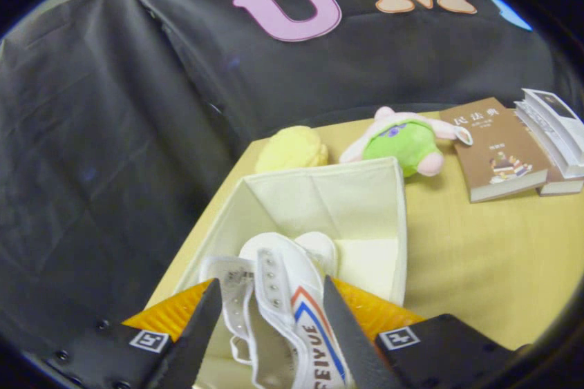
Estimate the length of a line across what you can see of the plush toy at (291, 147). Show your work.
Physical span ≈ 12.9 cm
Opposite edges: (261, 151), (323, 144)
Span in pixels = sqrt((323 - 261)^2 + (151 - 144)^2) = 62 px
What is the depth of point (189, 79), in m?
0.705
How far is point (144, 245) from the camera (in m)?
0.571
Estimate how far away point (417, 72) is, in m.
0.494
